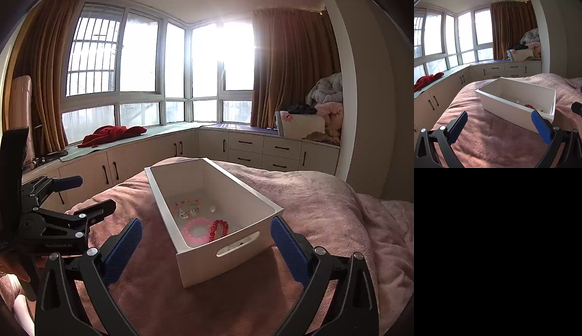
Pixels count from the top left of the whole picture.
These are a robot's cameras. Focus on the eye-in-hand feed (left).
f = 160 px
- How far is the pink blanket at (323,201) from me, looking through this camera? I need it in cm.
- 31 cm
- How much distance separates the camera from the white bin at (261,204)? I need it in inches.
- 11 in
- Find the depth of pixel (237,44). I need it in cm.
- 163 cm
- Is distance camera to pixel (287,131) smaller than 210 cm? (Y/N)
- Y
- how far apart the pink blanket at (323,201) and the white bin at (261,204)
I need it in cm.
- 19 cm
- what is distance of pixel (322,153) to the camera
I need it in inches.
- 43 in
